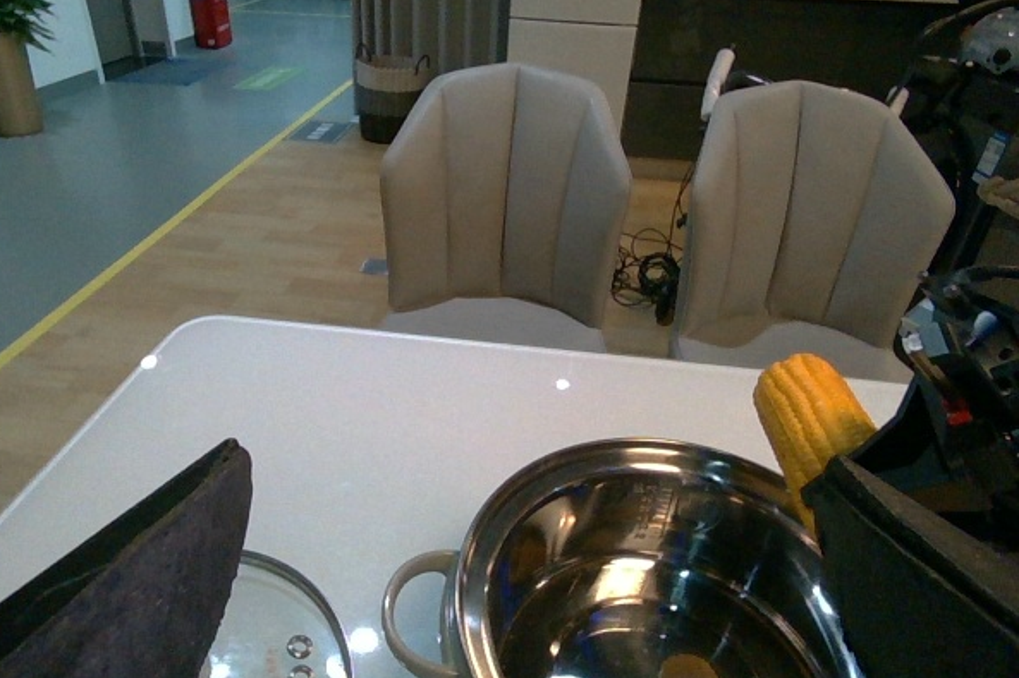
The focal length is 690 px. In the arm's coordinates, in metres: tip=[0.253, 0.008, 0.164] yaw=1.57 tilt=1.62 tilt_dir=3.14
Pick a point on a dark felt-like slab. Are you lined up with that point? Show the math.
Dark felt-like slab: pixel (105, 601)
Going straight down, the gripper lands: below the image
Error right in the image ≈ -0.046 m
Error up in the image ≈ -0.033 m (measured parallel to the ground, though from here the point appears above the landing spot)
Image right, in the arm's axes = (cos(yaw), sin(yaw)) = (cos(1.57), sin(1.57)) = (0.001, 1.000)
Image up, in the arm's axes = (-sin(yaw), cos(yaw)) = (-1.000, 0.001)
Move = error right * image right + error up * image up = -0.046 * (0.001, 1.000) + (-0.033) * (-1.000, 0.001) = (0.033, -0.046) m
Target = tip + move = (0.253, 0.008) + (0.033, -0.046) = (0.286, -0.038) m
Length of the move = sqrt(0.033^2 + (-0.046)^2) = 0.057 m
Lined up (within 0.02 m)? 0.057 >= 0.02, so no
